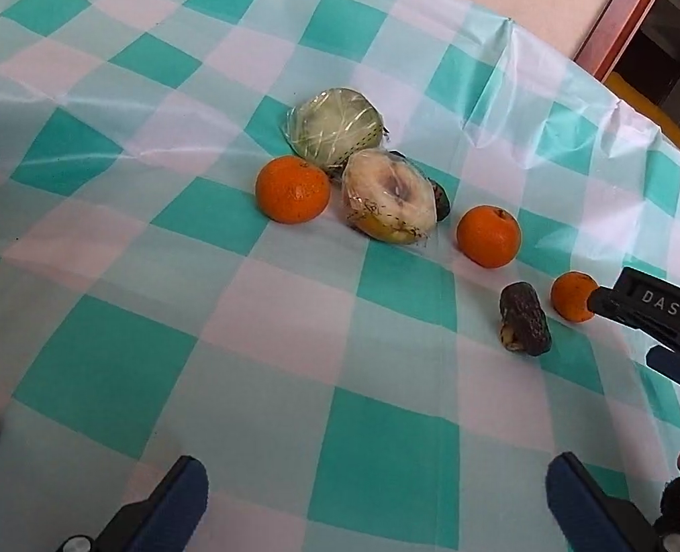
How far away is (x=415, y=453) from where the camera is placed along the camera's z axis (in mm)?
145

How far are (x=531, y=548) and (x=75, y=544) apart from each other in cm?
15.6

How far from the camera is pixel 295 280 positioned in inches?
7.81

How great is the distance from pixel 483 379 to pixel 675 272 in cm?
28.6

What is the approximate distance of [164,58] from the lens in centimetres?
25.4

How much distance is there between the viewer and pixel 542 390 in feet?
0.64

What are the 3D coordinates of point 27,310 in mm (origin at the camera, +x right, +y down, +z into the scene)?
(-129, 8, 135)

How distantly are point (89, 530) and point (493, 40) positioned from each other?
15.97 inches

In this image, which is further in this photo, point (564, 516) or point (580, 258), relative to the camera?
point (580, 258)

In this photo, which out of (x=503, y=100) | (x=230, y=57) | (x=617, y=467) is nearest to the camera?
(x=617, y=467)

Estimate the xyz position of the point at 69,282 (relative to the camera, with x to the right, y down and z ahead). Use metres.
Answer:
(-0.118, -0.002, 0.153)

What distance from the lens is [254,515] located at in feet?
0.36

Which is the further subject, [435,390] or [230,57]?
[230,57]

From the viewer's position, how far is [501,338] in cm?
21.7

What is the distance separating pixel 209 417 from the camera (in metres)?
0.13

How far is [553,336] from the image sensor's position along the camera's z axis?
0.24 m

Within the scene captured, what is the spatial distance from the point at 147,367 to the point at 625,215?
37.8 centimetres

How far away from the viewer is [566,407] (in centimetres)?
19.2

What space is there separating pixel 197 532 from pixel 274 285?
0.12 meters

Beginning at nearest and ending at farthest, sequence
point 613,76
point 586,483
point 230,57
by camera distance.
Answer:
point 586,483 < point 230,57 < point 613,76

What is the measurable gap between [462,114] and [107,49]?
0.921 ft

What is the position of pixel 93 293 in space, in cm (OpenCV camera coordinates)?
(-10.4, 0.3, 15.3)

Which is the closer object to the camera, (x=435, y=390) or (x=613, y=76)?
(x=435, y=390)
